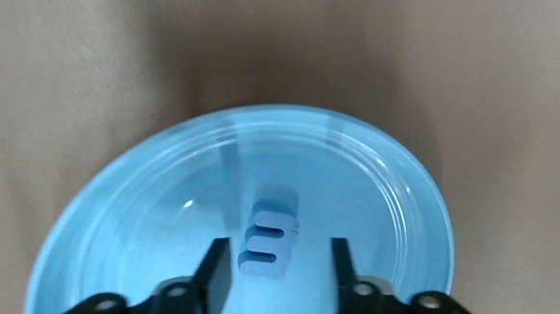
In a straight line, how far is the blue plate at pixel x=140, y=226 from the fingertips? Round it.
I estimate 0.06 metres.
